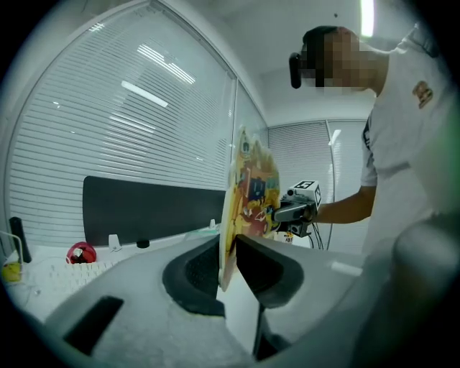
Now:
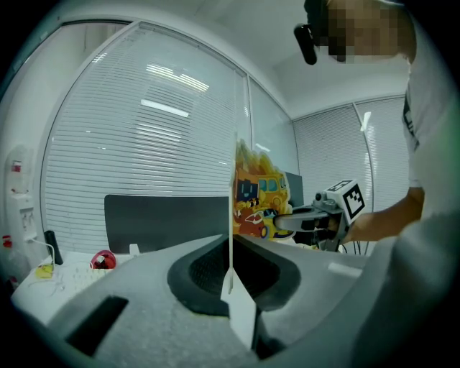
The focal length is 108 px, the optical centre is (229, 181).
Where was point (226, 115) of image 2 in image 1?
[212, 113]
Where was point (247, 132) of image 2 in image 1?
[229, 133]
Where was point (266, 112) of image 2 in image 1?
[247, 116]
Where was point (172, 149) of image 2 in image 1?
[160, 136]
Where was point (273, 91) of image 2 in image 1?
[256, 98]
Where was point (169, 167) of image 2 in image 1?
[155, 154]
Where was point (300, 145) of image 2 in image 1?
[272, 151]
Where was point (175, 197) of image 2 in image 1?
[158, 185]
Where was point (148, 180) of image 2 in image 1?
[132, 165]
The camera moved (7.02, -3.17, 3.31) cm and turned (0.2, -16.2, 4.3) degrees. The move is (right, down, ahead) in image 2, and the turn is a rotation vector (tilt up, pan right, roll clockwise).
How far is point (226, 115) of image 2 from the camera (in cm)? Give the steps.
Match in image 1: (212, 113)
Lens distortion: too large to triangulate
Depth ~ 71.6 cm
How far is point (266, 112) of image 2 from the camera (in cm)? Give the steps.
Match in image 1: (247, 116)
Lens distortion: too large to triangulate
Depth ~ 113.6 cm
